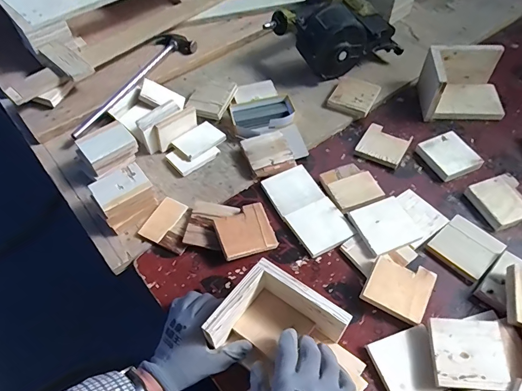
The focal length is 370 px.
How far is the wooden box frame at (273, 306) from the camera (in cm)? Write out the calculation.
Opposite edges: (241, 279), (338, 342)
Physical size: about 15.3 cm
Apparent size = sqrt((338 - 241)^2 + (342 - 279)^2) = 116 px
Depth = focal length * physical size / apparent size = 370 * 15.3 / 116 = 48.8 cm
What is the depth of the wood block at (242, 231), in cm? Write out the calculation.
Opposite edges: (218, 241), (270, 224)
Physical size: about 9.1 cm
Apparent size = sqrt((270 - 218)^2 + (241 - 224)^2) = 55 px
Depth = focal length * physical size / apparent size = 370 * 9.1 / 55 = 61.2 cm
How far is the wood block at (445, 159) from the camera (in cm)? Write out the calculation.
Opposite edges: (415, 149), (483, 162)
Physical size: about 13.1 cm
Apparent size = sqrt((483 - 415)^2 + (162 - 149)^2) = 69 px
Depth = focal length * physical size / apparent size = 370 * 13.1 / 69 = 70.2 cm
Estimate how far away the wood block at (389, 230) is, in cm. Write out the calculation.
Opposite edges: (370, 203), (399, 248)
Physical size: about 8.8 cm
Apparent size = sqrt((399 - 370)^2 + (248 - 203)^2) = 54 px
Depth = focal length * physical size / apparent size = 370 * 8.8 / 54 = 60.3 cm
